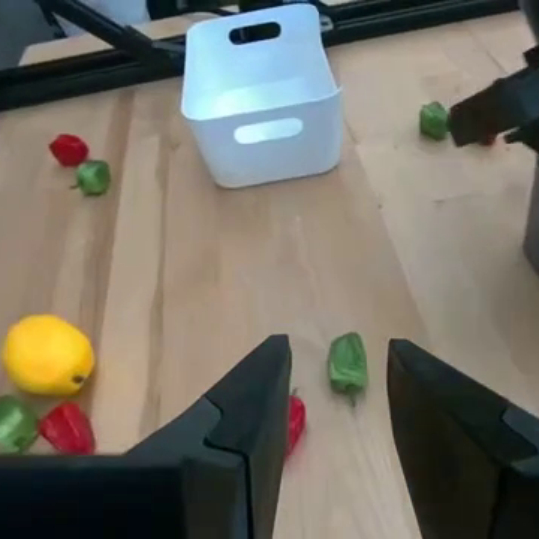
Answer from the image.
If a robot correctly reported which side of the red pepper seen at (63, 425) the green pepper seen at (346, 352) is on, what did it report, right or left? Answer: right
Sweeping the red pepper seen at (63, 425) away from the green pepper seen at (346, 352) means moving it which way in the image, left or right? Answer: left
